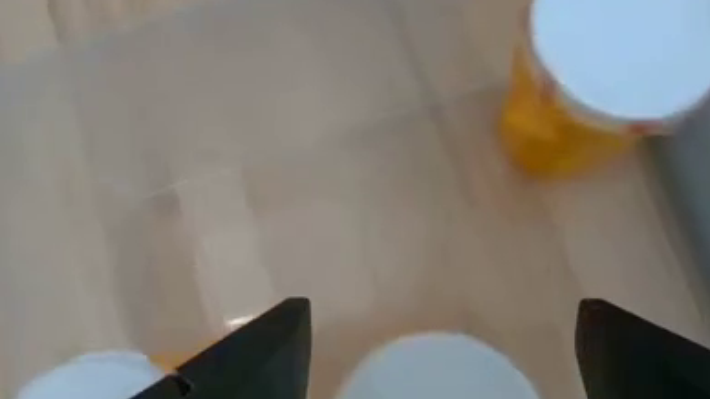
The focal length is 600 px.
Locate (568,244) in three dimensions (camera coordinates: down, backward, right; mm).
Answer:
(15, -187, 69)

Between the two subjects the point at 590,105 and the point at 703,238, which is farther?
the point at 703,238

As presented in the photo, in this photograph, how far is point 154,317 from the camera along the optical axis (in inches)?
7.70

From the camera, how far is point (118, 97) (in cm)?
21.1

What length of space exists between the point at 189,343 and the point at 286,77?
94mm

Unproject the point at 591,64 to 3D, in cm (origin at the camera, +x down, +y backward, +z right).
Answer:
(-2.9, -12.6, 5.2)

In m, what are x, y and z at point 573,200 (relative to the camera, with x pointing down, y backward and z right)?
(0.000, -0.189, 0.072)

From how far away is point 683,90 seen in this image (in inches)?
4.82

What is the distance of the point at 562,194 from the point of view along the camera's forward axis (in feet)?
0.62

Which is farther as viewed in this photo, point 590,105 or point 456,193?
point 456,193

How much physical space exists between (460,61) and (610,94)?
8.3 centimetres

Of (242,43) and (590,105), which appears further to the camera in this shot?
(242,43)

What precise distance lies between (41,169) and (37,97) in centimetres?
2.6

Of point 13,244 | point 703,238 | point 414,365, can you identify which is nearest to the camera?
point 414,365

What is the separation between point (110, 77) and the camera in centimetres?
21.3

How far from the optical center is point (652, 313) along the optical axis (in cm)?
18.0

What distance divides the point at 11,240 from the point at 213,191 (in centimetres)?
7.0

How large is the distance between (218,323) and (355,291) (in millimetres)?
46

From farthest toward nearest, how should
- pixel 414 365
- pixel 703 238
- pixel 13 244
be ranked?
pixel 13 244
pixel 703 238
pixel 414 365

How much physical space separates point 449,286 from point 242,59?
0.345 feet

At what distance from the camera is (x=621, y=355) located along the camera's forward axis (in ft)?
0.28

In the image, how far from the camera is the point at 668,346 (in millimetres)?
79

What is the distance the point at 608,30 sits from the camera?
12.6 centimetres
